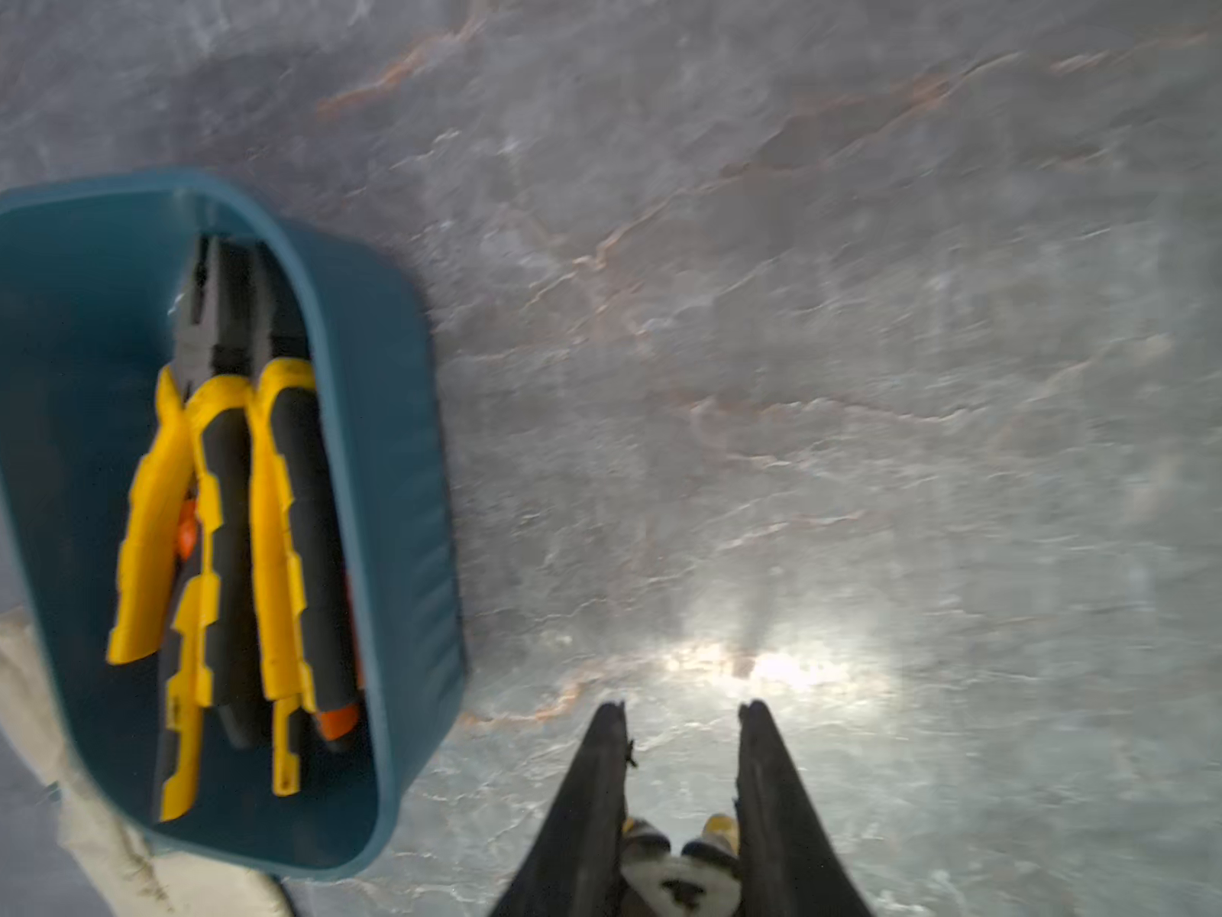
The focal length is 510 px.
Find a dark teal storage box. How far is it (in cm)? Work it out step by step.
Location: (71, 259)
Edges: (171, 171), (262, 868)
Apparent span = sqrt((262 - 171)^2 + (868 - 171)^2) = 703 px
True span ≈ 24.9 cm
Distance = focal length * true span / apparent span = 510 * 24.9 / 703 = 18.1 cm
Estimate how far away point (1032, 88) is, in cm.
16.3
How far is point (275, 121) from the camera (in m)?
0.22
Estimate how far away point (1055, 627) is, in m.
0.19
